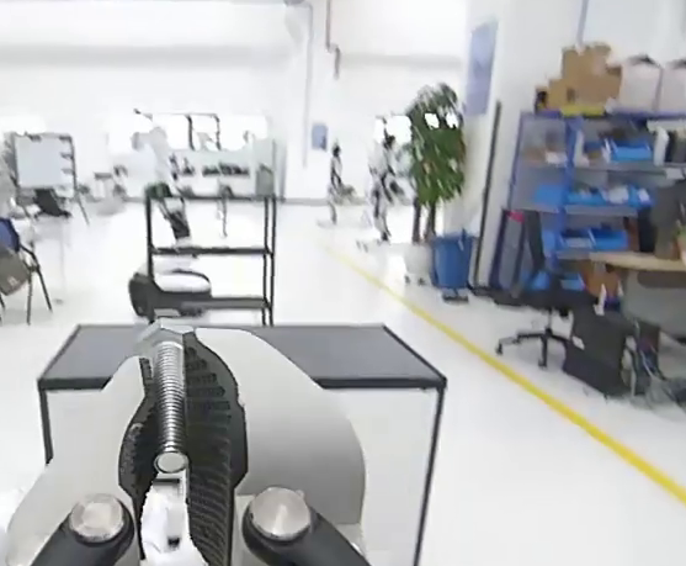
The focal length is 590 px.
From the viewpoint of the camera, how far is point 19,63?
256.24 inches

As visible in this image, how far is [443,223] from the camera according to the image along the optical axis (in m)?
6.188

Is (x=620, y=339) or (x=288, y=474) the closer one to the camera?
(x=288, y=474)

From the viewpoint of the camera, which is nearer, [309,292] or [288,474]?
[288,474]

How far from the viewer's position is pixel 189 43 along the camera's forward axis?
277.25 inches

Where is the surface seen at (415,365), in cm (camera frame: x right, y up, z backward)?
(12.5, -15.6, -115.7)

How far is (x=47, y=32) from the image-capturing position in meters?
6.562

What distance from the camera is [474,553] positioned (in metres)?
2.105

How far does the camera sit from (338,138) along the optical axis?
7.544m

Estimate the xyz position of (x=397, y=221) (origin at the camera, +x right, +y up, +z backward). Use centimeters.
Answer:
(54.2, 70.9, -734.5)

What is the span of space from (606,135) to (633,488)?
3454 millimetres

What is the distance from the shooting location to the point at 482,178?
5.424 metres

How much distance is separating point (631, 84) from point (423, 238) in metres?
2.332

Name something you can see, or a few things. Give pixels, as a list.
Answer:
- bolt (169, 417)

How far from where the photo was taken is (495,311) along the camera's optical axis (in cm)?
542.1

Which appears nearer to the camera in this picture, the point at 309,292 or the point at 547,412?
the point at 547,412

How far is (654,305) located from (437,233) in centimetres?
233.1

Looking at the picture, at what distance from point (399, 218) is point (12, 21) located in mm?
4890
